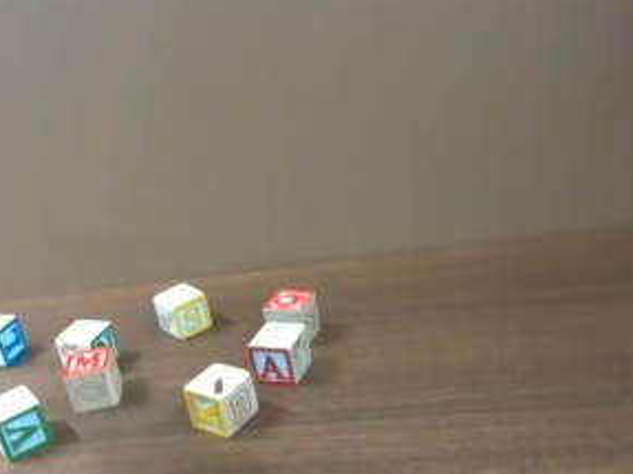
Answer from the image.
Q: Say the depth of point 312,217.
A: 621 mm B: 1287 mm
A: A
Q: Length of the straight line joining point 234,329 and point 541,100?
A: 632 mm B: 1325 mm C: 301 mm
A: C
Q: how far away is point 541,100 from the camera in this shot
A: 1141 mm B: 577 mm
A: B
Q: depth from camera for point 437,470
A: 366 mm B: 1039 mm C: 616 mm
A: A
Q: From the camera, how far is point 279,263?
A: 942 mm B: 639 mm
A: B
